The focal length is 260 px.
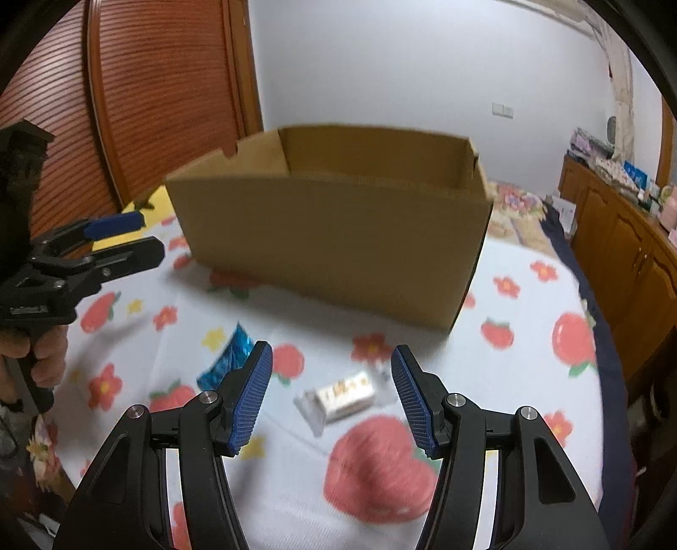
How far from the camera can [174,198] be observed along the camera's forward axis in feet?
0.76

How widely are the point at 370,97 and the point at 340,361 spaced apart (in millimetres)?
1986

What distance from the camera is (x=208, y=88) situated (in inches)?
30.90

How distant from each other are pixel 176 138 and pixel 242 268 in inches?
33.83

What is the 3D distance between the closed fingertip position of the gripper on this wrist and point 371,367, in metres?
0.07

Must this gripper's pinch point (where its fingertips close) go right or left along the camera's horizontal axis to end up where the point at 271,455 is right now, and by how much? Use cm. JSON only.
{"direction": "left", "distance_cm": 4.0}

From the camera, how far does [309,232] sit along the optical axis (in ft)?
0.62

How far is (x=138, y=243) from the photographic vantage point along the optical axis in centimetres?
11.4

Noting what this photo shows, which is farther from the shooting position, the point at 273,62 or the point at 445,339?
the point at 273,62

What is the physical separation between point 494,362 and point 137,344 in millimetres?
336

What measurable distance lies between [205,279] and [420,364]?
0.24m

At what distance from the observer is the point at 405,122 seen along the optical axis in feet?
5.29

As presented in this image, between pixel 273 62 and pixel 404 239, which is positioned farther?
pixel 273 62

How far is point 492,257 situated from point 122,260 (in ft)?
1.15

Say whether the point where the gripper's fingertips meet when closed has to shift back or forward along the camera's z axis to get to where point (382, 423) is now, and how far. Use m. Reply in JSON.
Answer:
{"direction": "forward", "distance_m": 0.023}

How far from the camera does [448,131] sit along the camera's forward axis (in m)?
1.54

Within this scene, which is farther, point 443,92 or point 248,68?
point 248,68

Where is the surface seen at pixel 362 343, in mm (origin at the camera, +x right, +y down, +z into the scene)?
(25, 51, 204)

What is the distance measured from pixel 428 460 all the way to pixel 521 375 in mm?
104

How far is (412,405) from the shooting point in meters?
0.08

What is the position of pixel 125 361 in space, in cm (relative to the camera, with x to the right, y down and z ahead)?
(-20.7, 8.2, 19.2)

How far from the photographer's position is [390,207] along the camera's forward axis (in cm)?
15.0

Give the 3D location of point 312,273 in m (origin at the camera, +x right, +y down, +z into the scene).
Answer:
(-0.016, -0.005, 0.221)

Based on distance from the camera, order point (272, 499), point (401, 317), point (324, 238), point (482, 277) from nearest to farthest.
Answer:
point (272, 499) < point (324, 238) < point (401, 317) < point (482, 277)

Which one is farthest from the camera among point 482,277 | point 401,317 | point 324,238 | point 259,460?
point 482,277

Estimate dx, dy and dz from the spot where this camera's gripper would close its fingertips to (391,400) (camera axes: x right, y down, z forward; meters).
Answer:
(0.040, 0.048, 0.035)

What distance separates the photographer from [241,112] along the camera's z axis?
101.0 centimetres
